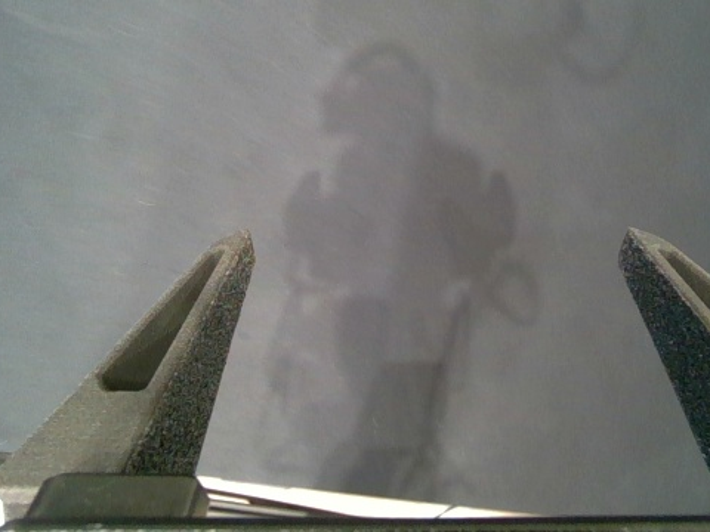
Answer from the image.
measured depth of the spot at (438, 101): 25.5 cm
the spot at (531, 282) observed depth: 29.1 cm
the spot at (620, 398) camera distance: 31.8 cm
